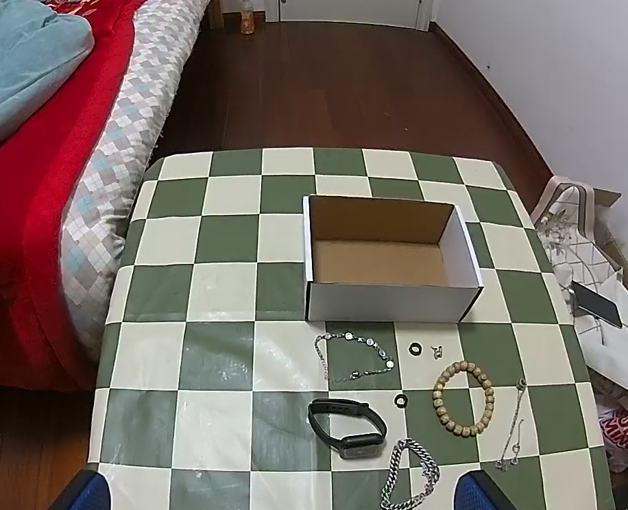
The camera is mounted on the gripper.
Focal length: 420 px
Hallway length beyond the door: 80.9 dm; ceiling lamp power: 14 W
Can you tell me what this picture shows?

A checked table in a bedroom holds an open box with bracelets, small rings and a black wristband laid out in front of it, beside a bed with red bedding.

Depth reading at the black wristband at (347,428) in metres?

approx. 0.365 meters

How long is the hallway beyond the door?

The hallway beyond the door is 80.9 dm long.

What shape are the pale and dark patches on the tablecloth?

They are roughly square.

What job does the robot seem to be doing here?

Sorting jewelry into a box

